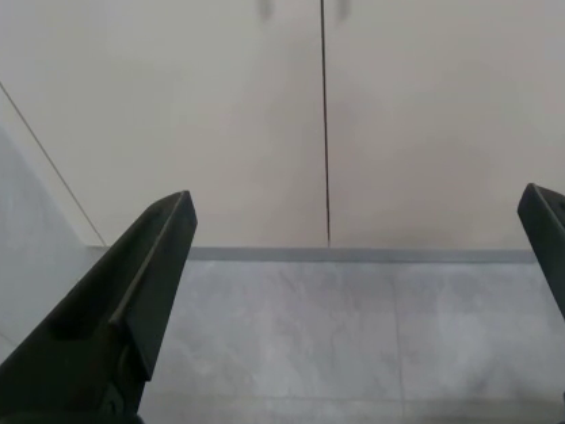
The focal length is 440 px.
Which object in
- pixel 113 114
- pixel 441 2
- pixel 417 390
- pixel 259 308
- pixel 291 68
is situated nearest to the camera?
pixel 441 2

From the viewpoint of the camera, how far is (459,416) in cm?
63.0

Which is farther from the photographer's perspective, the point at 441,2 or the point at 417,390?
the point at 417,390

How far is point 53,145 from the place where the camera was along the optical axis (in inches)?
24.06

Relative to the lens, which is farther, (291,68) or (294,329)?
(294,329)

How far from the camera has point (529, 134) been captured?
0.537 metres

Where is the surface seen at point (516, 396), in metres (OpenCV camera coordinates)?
(0.362, 0.285, 0.640)

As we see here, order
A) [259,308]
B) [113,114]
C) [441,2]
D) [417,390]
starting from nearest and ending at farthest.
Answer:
[441,2]
[113,114]
[417,390]
[259,308]

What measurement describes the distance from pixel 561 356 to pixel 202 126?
2.176ft

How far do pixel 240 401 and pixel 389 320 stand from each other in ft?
0.913

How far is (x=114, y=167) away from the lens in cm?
63.3

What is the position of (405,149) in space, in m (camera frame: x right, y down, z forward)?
(0.163, -0.083, 0.572)

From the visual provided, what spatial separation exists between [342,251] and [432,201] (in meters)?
0.227

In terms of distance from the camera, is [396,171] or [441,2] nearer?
[441,2]

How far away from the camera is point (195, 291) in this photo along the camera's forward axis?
804mm

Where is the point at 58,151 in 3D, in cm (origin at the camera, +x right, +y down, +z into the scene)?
(-29.5, -8.1, 61.6)

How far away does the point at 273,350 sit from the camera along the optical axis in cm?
72.4

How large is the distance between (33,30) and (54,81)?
6.1cm

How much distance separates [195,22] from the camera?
0.467 m

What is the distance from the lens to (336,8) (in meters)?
0.443

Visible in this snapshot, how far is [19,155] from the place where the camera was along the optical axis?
24.66 inches

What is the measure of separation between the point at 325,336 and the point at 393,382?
13.2 cm

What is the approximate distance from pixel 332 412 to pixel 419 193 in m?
0.354
